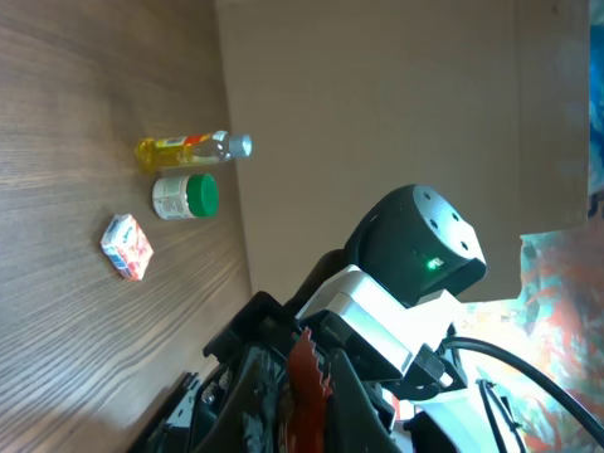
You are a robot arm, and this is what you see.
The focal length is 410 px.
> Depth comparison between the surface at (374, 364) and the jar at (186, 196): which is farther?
jar at (186, 196)
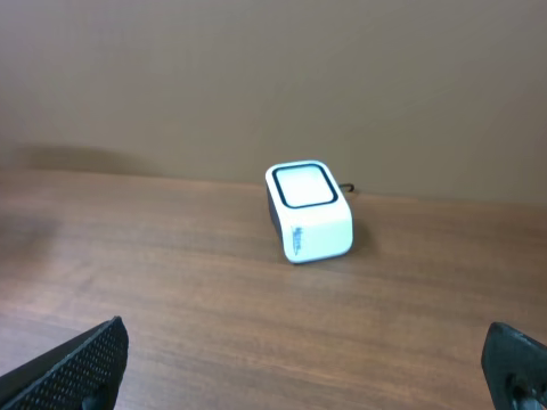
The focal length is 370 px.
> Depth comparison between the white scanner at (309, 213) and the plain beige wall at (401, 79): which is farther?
plain beige wall
